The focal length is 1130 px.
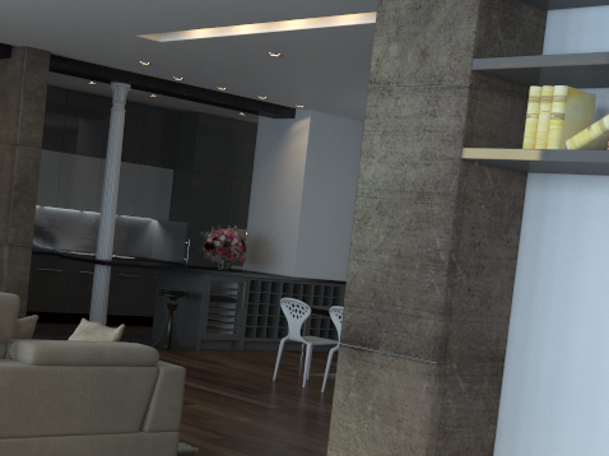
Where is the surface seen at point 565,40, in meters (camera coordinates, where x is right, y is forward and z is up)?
(0.98, 4.28, 0.70)

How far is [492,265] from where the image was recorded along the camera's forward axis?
167 inches

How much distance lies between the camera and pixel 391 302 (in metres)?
4.24

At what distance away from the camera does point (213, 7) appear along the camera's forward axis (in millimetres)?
8347

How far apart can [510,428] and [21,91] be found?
8.27 m

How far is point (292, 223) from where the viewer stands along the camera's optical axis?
46.2ft

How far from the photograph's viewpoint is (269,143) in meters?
14.5

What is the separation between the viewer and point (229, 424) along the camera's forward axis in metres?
8.17

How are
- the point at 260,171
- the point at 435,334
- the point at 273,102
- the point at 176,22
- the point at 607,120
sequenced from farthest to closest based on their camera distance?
the point at 260,171, the point at 273,102, the point at 176,22, the point at 435,334, the point at 607,120

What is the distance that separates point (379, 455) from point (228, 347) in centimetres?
940

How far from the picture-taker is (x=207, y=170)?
52.0 ft

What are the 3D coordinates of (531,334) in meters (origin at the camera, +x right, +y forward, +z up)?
(0.86, 4.25, -0.40)

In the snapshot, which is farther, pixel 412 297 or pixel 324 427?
pixel 324 427

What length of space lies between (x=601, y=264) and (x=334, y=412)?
118 centimetres

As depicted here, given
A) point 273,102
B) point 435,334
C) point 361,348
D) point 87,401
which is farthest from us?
point 273,102

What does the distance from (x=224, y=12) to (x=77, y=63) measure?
4.07 meters

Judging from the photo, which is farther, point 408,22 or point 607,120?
point 408,22

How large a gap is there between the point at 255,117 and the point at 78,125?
2401 mm

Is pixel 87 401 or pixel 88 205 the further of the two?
pixel 88 205

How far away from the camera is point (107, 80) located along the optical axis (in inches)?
495

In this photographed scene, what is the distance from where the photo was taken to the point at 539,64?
3.86 m

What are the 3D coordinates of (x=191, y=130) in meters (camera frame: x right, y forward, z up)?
(-1.55, 15.77, 1.33)

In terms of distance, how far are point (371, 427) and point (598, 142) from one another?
136cm
